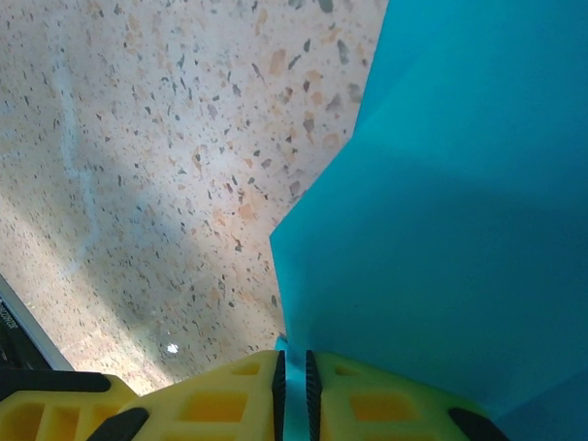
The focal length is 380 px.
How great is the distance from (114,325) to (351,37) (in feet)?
0.570

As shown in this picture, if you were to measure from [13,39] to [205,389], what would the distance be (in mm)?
165

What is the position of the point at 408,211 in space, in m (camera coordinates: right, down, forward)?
(0.019, -0.001, 0.063)

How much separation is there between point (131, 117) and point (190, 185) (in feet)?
0.101

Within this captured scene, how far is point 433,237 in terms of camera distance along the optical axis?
0.202 feet

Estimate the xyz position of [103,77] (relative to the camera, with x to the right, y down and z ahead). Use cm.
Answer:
(-5.9, -4.5, 11.7)

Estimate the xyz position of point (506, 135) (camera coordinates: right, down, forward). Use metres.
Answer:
(0.028, -0.011, 0.051)

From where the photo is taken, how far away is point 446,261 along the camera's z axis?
0.061m

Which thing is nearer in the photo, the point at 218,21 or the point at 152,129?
the point at 218,21

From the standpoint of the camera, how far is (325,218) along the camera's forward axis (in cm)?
7.6

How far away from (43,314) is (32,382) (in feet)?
0.621

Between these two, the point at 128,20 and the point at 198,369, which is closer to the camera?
the point at 128,20

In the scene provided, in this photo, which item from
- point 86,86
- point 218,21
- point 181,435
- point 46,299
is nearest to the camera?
point 181,435

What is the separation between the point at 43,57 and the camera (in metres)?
0.140

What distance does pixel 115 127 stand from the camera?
0.122 metres

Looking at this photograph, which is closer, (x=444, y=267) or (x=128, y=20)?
(x=444, y=267)

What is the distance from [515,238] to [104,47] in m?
0.119

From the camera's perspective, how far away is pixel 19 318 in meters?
0.342

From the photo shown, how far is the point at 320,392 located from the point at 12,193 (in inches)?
9.34

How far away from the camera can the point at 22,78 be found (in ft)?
0.519

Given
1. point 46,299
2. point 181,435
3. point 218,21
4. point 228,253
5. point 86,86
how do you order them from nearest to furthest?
point 181,435 < point 218,21 < point 228,253 < point 86,86 < point 46,299

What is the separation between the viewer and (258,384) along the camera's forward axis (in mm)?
70

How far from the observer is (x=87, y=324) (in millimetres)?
210
